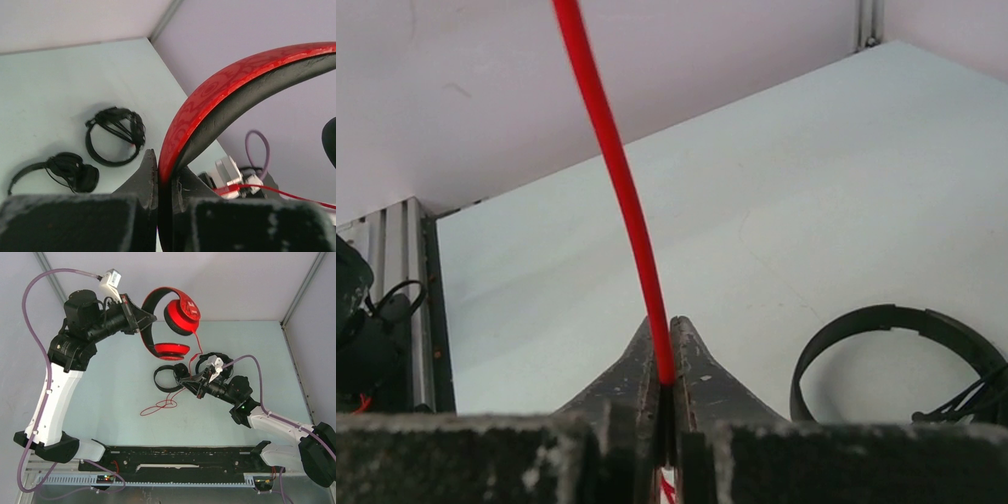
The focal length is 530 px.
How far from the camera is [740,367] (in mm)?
418

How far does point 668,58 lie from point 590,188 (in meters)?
0.236

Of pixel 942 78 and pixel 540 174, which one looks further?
pixel 540 174

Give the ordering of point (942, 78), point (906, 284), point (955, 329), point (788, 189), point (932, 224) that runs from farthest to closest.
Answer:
point (942, 78) → point (788, 189) → point (932, 224) → point (906, 284) → point (955, 329)

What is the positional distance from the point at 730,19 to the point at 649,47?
12.5 centimetres

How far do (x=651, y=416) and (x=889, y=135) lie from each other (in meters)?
0.606

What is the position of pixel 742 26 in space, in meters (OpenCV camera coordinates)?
(0.101, -0.324, 0.757)

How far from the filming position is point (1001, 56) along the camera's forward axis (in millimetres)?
640

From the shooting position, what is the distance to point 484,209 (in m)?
0.666

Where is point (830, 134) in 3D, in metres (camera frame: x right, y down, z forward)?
(0.190, -0.142, 0.635)

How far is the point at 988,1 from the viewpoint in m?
0.628

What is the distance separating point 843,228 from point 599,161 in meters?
0.336

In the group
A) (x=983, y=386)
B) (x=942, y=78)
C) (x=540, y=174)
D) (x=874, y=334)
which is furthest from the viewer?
(x=540, y=174)

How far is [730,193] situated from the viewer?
1.930 ft

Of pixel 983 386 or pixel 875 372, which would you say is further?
pixel 875 372

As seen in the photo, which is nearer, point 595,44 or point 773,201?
point 773,201

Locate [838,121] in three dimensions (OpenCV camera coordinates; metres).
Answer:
(0.206, -0.162, 0.652)

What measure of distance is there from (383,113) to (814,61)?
2.057 ft

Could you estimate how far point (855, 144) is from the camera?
2.001ft

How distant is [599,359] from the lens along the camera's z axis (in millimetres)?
453

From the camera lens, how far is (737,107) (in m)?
0.727

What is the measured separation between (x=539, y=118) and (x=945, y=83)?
1.754 feet

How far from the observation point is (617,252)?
21.82 inches
